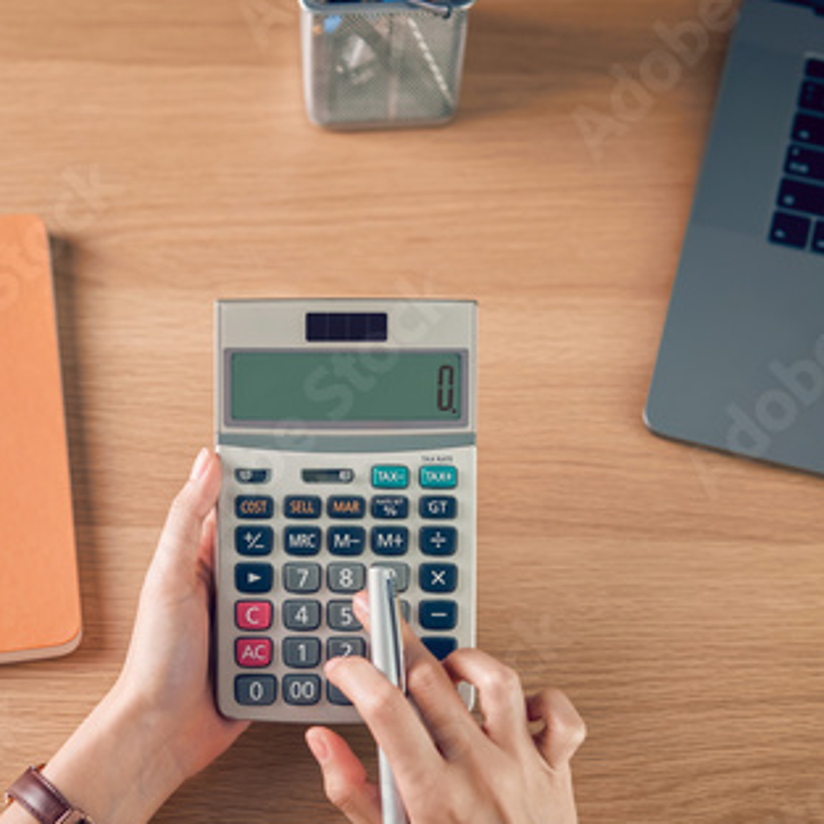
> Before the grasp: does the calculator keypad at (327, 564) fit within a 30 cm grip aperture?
yes
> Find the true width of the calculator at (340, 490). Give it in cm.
11
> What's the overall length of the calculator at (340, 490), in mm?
188
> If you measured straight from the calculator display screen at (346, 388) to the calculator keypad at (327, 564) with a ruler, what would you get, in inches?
3
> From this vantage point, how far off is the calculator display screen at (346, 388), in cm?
68
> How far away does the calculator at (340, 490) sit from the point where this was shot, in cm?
67
